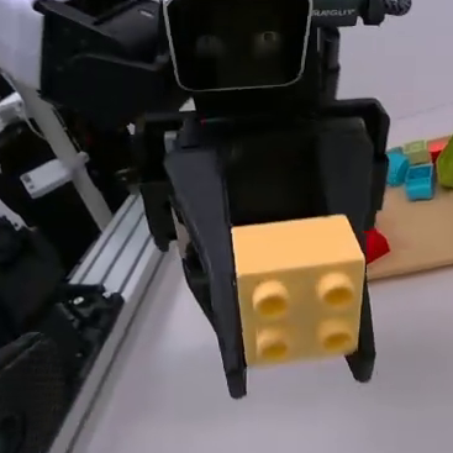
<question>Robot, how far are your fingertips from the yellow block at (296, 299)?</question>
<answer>about 2.5 cm</answer>
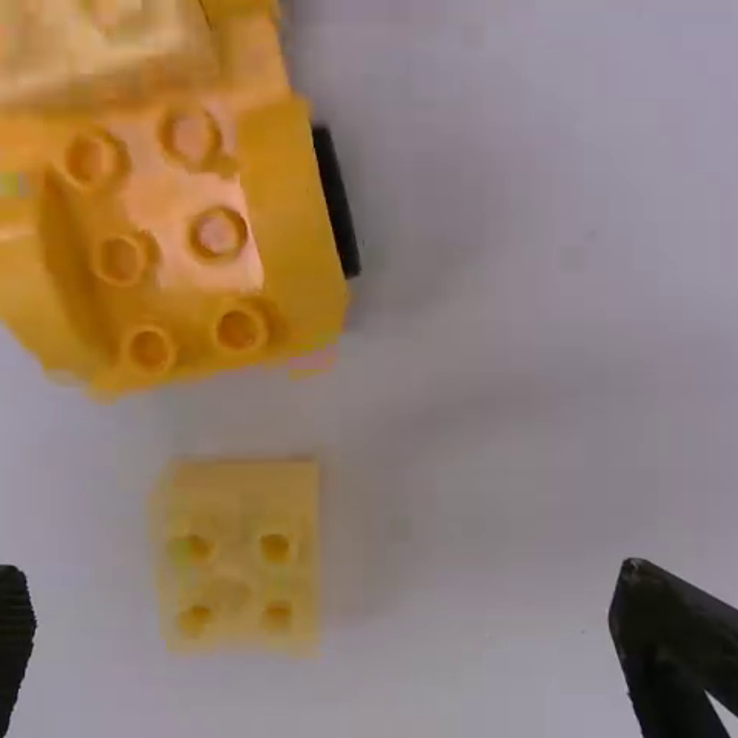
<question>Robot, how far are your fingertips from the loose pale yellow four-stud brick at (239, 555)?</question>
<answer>about 3.1 cm</answer>
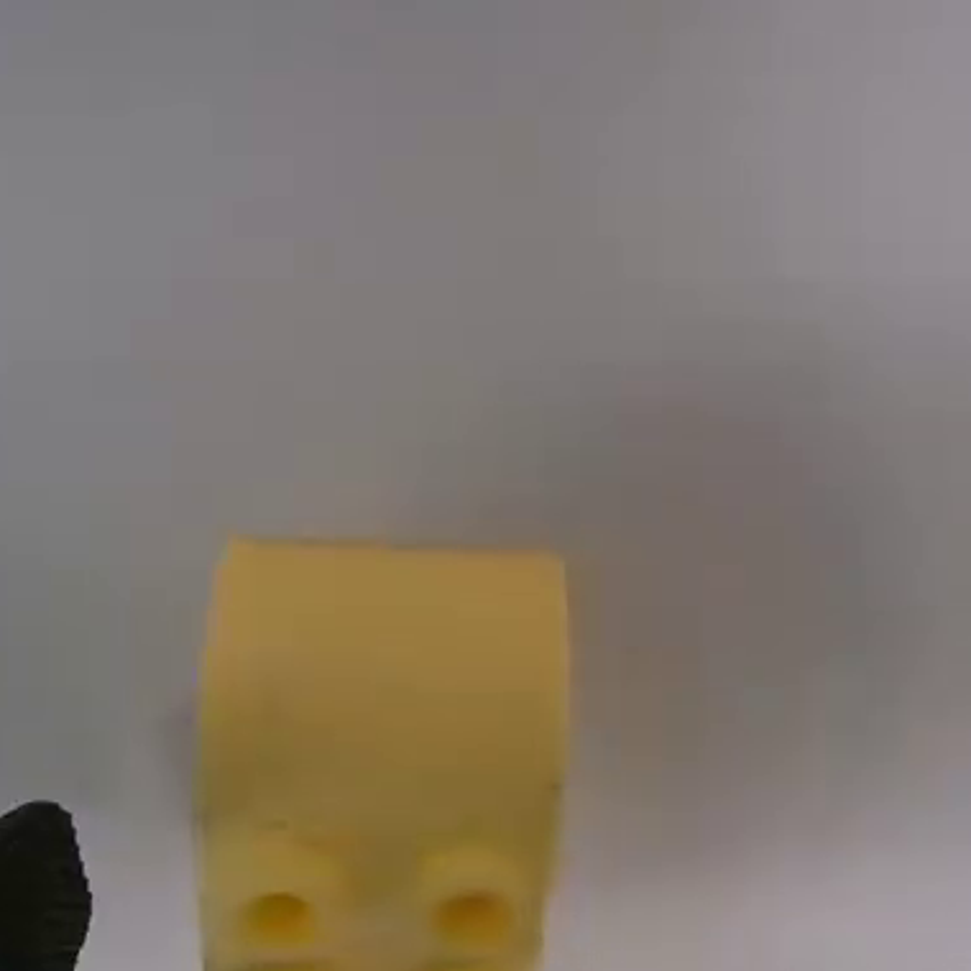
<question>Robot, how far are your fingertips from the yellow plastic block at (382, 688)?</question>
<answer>about 2.7 cm</answer>
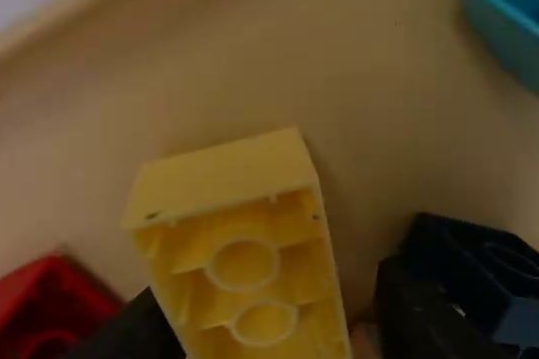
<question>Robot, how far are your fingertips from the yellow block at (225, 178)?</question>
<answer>about 3.8 cm</answer>
